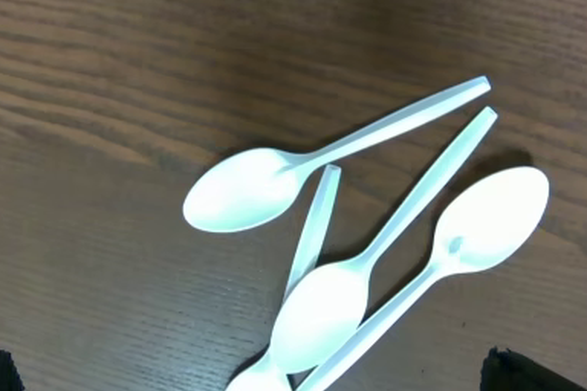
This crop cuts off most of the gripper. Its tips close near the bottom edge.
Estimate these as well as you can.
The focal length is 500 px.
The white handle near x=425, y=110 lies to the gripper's right.
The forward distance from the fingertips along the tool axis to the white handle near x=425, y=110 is 17.6 cm.
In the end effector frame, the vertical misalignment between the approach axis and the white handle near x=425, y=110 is 0.3 cm up.
